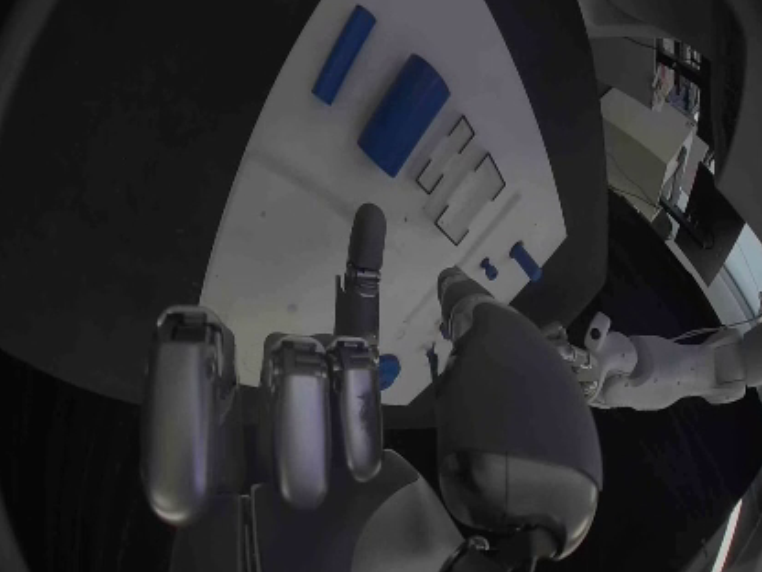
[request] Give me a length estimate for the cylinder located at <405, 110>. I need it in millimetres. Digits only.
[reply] 60
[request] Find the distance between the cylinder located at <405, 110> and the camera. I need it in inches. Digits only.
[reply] 5.1
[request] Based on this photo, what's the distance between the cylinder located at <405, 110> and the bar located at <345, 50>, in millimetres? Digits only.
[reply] 46
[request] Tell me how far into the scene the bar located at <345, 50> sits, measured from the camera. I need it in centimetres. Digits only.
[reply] 10.8
